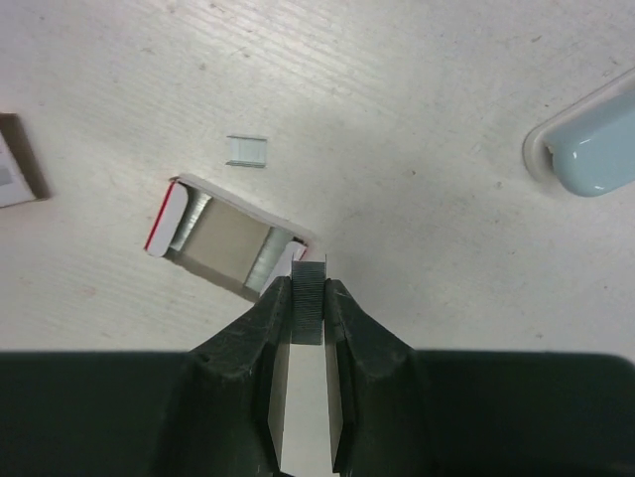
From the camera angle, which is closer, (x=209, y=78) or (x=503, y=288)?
(x=209, y=78)

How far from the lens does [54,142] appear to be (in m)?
0.179

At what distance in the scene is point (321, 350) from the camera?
0.212 meters

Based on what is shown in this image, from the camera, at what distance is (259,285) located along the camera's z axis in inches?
7.88

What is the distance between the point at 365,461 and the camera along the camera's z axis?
0.197 ft

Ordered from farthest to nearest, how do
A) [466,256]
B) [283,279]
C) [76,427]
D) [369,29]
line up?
[466,256]
[369,29]
[283,279]
[76,427]

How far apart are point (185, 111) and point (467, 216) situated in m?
0.142

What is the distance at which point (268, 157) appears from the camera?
0.182 m

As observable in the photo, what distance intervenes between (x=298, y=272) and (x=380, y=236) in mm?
65

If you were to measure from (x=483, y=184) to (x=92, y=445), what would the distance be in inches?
7.45

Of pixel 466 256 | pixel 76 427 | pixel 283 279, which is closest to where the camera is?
pixel 76 427

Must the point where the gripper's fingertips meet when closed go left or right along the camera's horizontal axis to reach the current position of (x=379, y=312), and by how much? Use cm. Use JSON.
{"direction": "right", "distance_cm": 3.7}

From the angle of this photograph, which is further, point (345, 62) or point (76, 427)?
point (345, 62)

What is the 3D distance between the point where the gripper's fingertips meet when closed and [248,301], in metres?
0.064

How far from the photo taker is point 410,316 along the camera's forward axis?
206 mm

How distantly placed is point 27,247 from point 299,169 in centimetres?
14.3

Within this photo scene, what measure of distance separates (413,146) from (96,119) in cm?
14.6

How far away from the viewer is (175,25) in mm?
165

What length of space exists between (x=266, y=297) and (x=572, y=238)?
0.164 metres

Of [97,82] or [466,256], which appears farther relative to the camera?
[466,256]

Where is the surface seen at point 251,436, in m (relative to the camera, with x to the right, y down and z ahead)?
(-0.010, 0.031, 0.060)

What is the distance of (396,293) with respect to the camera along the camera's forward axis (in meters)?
0.202

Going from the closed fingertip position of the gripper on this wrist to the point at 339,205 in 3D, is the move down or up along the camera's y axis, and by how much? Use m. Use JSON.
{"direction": "up", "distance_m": 0.034}

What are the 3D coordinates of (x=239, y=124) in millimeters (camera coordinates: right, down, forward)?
(-35, -51, 177)

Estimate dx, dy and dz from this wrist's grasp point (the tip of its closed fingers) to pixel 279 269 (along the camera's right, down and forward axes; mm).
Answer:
(-15, -2, 48)

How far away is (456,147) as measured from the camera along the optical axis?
18.1cm

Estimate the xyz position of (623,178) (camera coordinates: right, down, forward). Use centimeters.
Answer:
(11.7, -2.2, 14.6)
